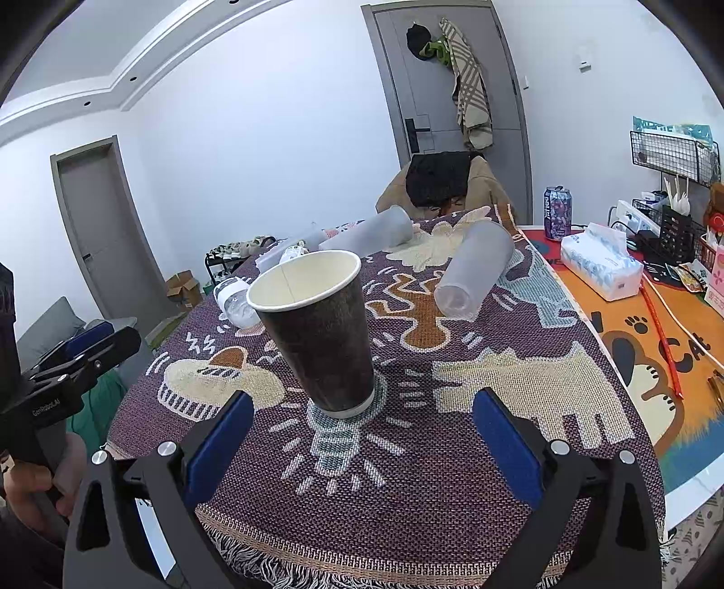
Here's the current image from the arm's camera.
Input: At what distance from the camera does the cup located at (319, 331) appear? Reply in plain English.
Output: The distance from the camera to the cup located at (319, 331) is 0.184 meters.
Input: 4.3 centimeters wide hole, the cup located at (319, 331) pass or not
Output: No.
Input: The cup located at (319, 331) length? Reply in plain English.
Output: The physical length of the cup located at (319, 331) comes to roughly 0.136 meters.
